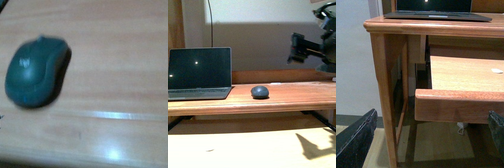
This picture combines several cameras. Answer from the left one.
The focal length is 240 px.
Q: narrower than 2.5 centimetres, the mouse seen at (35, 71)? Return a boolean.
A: false
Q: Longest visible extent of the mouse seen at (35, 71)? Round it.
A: about 8 centimetres
